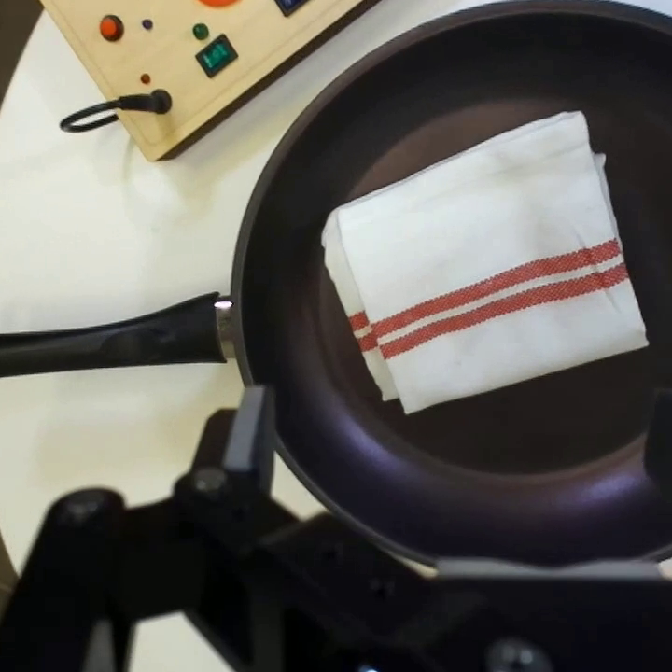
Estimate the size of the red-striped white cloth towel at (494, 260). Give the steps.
Actual span ≈ 15.3 cm
Edges: (342, 303), (616, 226)
Span in the image = √((616 − 342)² + (303 − 226)²) = 285 px
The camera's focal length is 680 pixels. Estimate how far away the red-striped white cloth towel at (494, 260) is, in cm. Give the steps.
Distance = focal length × actual span ÷ span in the image = 680 × 15.3 ÷ 285 = 36.5 cm
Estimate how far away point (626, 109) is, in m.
0.365
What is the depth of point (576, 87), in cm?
36.7
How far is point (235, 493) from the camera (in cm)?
11.3
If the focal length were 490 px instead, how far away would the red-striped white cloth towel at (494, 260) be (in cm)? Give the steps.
Distance = focal length × actual span ÷ span in the image = 490 × 15.3 ÷ 285 = 26.3 cm
